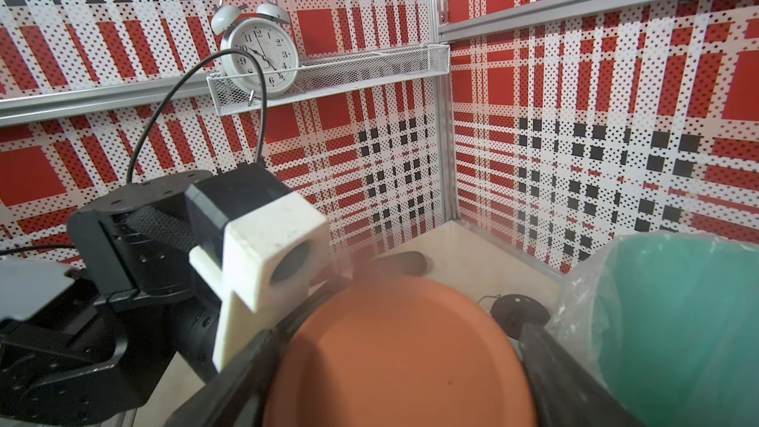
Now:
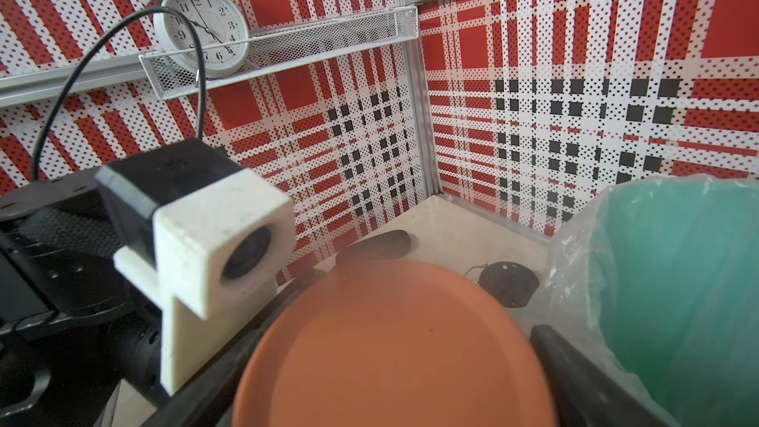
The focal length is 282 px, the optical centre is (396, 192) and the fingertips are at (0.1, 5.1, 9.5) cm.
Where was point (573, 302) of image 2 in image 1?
[577, 338]
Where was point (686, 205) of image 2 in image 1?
[693, 262]
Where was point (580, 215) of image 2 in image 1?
[592, 258]
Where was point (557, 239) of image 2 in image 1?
[568, 279]
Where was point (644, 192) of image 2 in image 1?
[654, 244]
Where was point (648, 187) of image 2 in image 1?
[657, 240]
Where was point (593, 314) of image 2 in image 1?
[594, 351]
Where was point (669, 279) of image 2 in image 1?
[676, 330]
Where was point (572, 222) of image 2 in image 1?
[585, 263]
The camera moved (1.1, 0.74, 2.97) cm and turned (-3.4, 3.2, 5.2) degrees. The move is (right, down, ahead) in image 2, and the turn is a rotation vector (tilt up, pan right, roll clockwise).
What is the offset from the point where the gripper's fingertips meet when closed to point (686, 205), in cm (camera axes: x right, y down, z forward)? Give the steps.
Match in image 1: (693, 262)
Lens distortion: small
Corrected for the turn = (693, 262) rotated by (3.4, -3.2, -5.2) degrees = (663, 217)
Disparity in x = 663 - 686 = -23 px
Pixels from centre = 663 - 396 = 267 px
Depth = (focal length * move right - pixels from centre * move ahead) / disparity = (282 * 1.1 - 267 * 2.97) / (-23) = (310.2 - 792.99) / (-23) = -482.79 / (-23) = 21.0 cm
Right of the camera = (x - centre x) * depth / focal length = (686 - 396) * 21.0 / 282 = 21.6 cm
Down from the camera = (y - centre y) * depth / focal length = (205 - 192) * 21.0 / 282 = 1.0 cm
From the fingertips = (right, down, depth) - fingertips = (21.6, 1.0, 21.0) - (0.1, 5.1, 9.5) = (21.5, -4.1, 11.5) cm
Is that point where the fingertips would close? no
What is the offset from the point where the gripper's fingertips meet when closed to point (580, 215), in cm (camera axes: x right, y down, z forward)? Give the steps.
Match in image 1: (592, 258)
Lens distortion: small
Corrected for the turn = (592, 258) rotated by (3.4, -3.2, -5.2) degrees = (572, 222)
Disparity in x = 572 - 580 = -8 px, too small to triangulate
Depth by eye ≈ 21.0 cm
Right of the camera = (x - centre x) * depth / focal length = (580 - 396) * 21.0 / 282 = 13.7 cm
Down from the camera = (y - centre y) * depth / focal length = (215 - 192) * 21.0 / 282 = 1.7 cm
From the fingertips = (right, down, depth) - fingertips = (13.7, 1.7, 21.0) - (0.1, 5.1, 9.5) = (13.6, -3.4, 11.5) cm
Is that point where the fingertips would close? no
